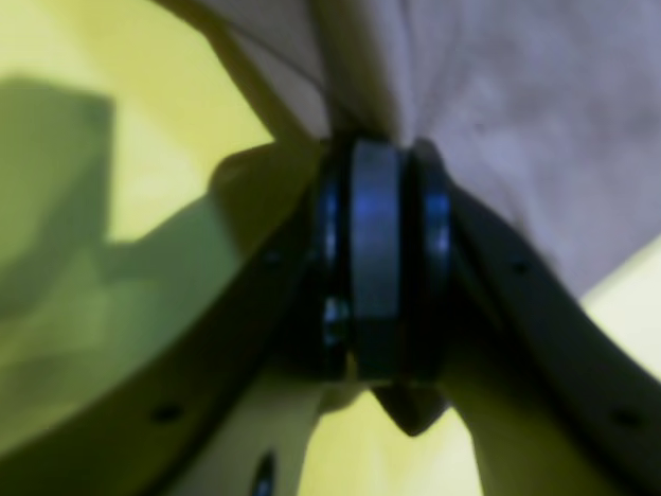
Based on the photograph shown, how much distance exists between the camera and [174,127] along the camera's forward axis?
113 millimetres

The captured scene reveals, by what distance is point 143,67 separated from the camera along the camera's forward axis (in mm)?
106

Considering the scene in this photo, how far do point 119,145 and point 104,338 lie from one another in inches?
1.73

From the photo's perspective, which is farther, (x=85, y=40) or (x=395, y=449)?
(x=395, y=449)

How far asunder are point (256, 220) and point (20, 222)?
0.144ft

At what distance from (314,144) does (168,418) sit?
76mm

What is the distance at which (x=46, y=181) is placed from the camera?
0.369 feet

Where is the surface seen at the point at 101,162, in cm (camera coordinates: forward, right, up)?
(11.3, -4.2, 1.6)

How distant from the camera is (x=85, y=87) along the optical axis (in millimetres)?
104

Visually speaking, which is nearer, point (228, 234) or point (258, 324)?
point (258, 324)

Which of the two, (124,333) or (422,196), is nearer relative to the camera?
(422,196)

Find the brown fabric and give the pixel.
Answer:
(535,11)

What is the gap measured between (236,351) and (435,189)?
4.2cm

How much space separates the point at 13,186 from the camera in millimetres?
111

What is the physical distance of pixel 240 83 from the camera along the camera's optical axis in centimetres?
11.5

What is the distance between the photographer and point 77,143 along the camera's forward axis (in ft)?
0.36

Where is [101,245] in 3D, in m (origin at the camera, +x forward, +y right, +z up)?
(0.122, -0.045, 0.001)

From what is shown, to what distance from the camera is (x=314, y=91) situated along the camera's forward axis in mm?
119
